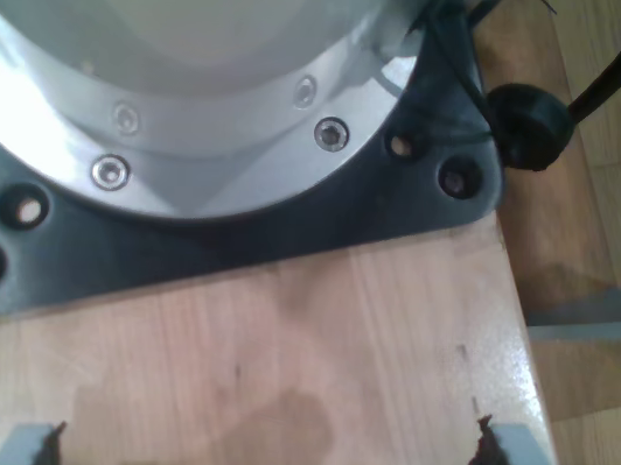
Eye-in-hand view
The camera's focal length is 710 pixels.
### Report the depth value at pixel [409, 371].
7.4 inches

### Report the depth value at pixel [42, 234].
6.8 inches

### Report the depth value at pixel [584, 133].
42.4 inches

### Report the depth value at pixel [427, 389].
7.4 inches

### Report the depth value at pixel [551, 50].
42.9 inches

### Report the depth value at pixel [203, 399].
7.0 inches

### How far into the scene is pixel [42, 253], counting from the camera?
6.8 inches

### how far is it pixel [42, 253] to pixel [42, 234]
0.2 inches

